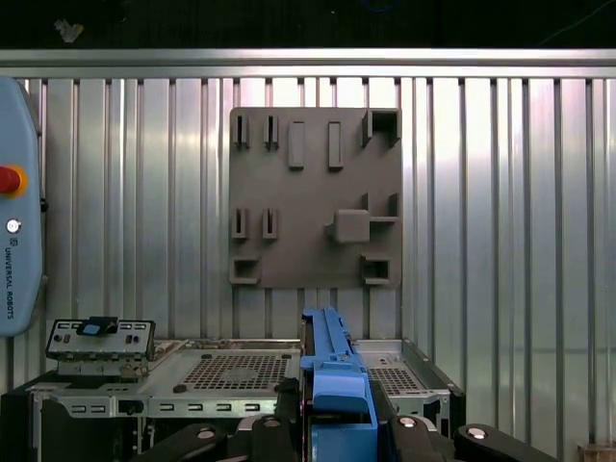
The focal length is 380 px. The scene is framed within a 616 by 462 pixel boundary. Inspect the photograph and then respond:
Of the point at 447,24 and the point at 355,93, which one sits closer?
the point at 355,93

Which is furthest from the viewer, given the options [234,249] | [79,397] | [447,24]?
[447,24]

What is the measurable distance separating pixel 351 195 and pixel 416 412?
248 mm

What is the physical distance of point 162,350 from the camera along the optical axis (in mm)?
405

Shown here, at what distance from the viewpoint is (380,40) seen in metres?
1.281

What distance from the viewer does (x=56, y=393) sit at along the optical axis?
0.974 ft

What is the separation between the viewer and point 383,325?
463mm

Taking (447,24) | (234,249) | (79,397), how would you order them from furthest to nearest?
(447,24)
(234,249)
(79,397)

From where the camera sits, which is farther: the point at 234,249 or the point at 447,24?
the point at 447,24

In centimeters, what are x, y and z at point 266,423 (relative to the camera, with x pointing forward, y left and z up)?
(10.8, 1.2, -5.4)

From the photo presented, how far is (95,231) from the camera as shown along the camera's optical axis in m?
0.463

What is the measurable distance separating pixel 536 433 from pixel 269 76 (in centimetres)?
55.0

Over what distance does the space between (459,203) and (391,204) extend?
0.092 meters

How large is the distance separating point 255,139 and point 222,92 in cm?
7.4

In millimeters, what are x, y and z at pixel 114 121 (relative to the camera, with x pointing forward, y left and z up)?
(464, 239, 140)

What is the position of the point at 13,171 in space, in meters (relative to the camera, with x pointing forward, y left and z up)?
(0.412, 0.322, 0.070)

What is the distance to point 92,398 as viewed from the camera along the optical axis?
29.1 centimetres

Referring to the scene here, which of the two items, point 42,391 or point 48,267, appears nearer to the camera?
point 42,391

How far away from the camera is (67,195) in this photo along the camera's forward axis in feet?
1.518

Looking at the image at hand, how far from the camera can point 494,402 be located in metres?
0.465

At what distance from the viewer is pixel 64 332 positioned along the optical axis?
33.4 cm

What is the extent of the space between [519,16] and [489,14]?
103 mm

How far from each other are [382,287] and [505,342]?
0.169 m
